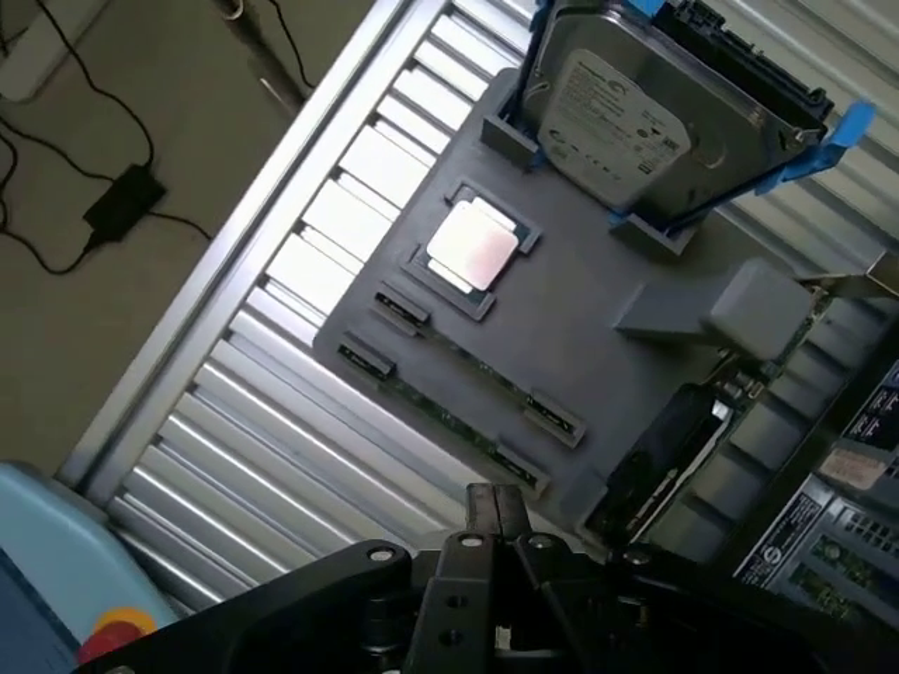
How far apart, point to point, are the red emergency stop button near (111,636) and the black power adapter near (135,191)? 1105 millimeters
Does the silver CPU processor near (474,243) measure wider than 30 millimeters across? Yes
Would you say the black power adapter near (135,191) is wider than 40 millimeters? Yes
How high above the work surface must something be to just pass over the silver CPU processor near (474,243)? 23 millimeters
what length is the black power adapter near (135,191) 184 millimeters
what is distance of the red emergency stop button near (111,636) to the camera 286 millimeters
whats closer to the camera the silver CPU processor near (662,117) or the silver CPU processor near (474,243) The silver CPU processor near (662,117)
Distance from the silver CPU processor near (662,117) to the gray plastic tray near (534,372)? 161 millimeters
